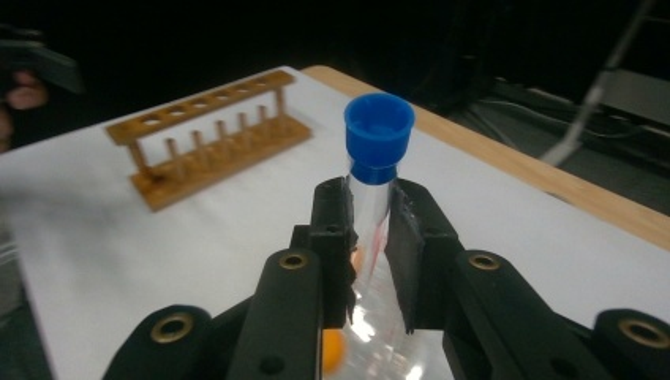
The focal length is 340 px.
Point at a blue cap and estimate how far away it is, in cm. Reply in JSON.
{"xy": [378, 113], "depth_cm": 7.1}
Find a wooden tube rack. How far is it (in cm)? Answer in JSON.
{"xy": [166, 181], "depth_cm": 41.1}
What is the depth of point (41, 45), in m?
0.277
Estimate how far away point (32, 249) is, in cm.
34.7
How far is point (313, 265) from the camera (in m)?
0.068
